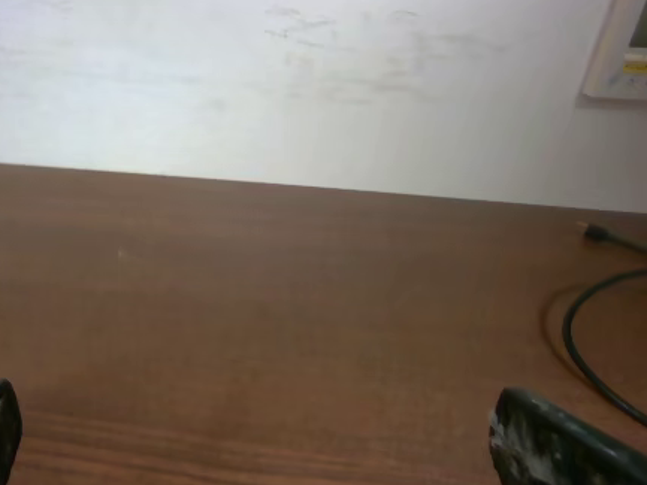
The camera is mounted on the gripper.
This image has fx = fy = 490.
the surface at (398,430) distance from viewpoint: 12.3 inches
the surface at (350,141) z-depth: 23.8 inches
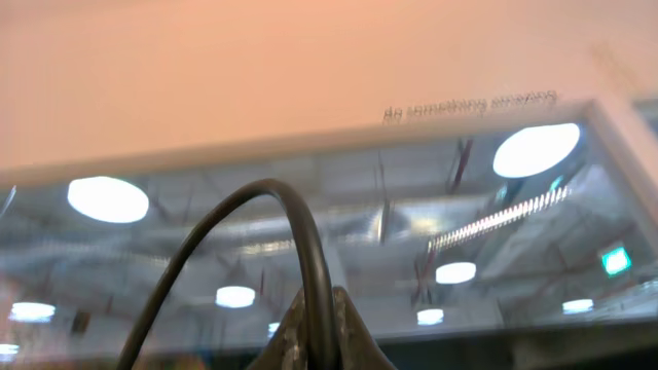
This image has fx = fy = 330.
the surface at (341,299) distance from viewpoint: 3.2 inches
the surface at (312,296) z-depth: 3.0 inches
